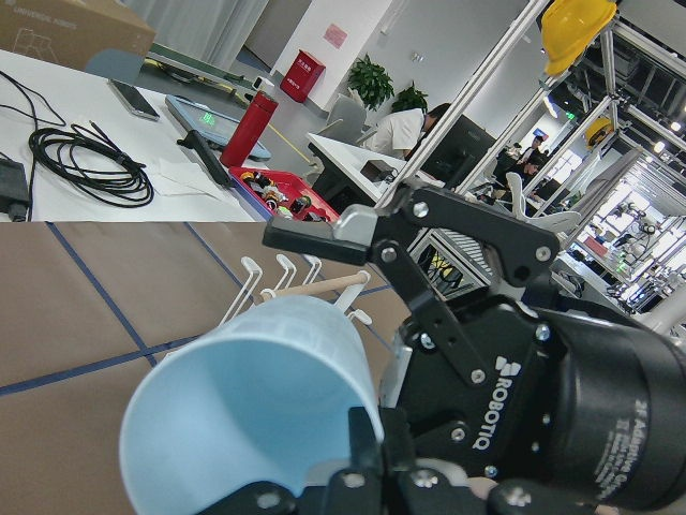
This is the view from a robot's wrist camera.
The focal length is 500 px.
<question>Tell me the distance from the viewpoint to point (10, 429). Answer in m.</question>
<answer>Approximately 0.432 meters.</answer>
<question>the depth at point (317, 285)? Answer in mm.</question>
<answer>589 millimeters.</answer>
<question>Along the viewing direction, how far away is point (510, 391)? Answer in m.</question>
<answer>Around 0.190 meters.</answer>
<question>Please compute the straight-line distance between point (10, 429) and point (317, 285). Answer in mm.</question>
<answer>Around 326 millimeters, point to point.</answer>
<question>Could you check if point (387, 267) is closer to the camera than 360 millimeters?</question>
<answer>yes</answer>
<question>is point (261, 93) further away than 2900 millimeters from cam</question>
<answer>no</answer>
